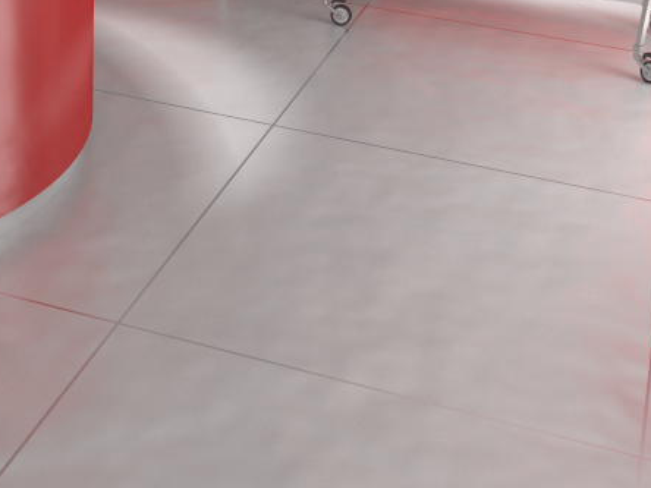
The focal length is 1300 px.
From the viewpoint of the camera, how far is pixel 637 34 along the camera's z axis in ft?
20.7

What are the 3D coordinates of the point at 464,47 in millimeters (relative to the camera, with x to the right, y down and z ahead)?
(636, -904, 5997)

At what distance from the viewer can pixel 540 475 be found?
3459mm

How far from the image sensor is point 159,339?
12.5 ft

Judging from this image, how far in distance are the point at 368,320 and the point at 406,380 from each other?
0.99ft

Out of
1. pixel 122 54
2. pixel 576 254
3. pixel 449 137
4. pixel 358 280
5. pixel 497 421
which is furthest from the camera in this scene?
pixel 122 54

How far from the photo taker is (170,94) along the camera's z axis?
17.3 feet

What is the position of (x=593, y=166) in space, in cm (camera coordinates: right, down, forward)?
(101, -30, 504)

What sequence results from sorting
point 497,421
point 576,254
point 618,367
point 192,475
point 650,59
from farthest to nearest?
point 650,59 > point 576,254 > point 618,367 > point 497,421 > point 192,475

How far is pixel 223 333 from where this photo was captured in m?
3.86

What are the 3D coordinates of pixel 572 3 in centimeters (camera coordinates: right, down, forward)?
(125, -122, 664)

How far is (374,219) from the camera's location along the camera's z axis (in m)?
4.54

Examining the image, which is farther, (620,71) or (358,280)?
(620,71)

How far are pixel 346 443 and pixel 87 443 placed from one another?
26.7 inches

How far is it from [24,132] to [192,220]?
0.67 metres

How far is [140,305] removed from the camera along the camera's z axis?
3944mm

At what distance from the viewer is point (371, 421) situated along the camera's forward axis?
3578mm

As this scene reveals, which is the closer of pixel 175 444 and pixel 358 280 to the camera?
pixel 175 444

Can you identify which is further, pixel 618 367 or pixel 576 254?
pixel 576 254

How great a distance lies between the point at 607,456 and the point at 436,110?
2.14 meters

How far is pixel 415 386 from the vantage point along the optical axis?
147 inches

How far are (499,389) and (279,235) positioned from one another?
990 millimetres

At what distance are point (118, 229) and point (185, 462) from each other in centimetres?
118
